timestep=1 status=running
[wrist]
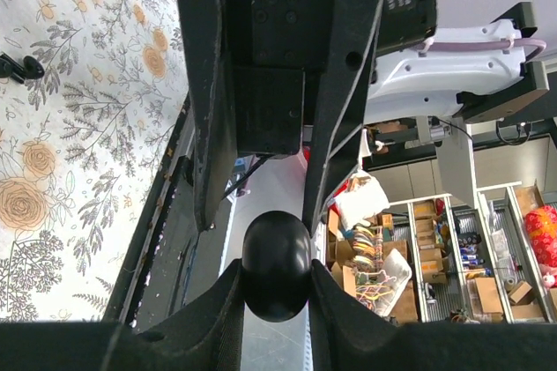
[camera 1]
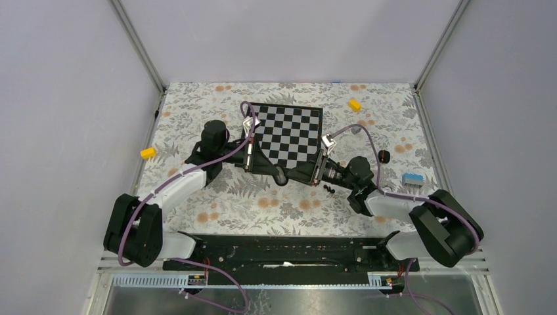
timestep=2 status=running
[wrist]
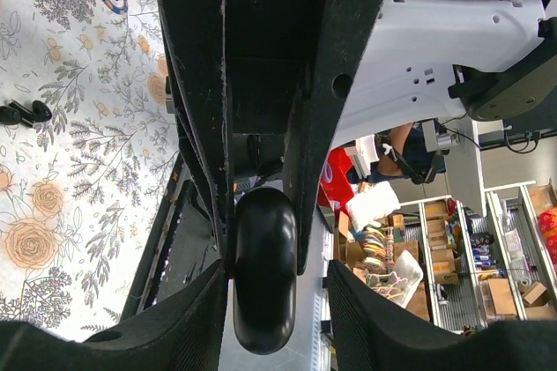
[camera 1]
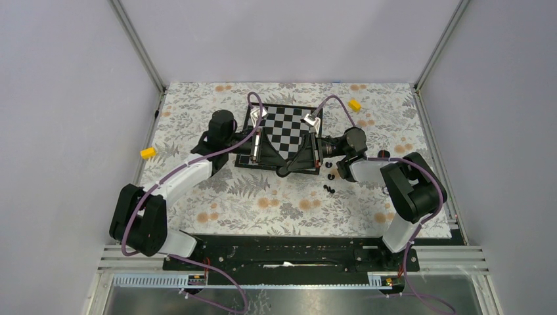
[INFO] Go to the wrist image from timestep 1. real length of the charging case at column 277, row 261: 3.8 cm
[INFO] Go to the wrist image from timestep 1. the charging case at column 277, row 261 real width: 2.2 cm
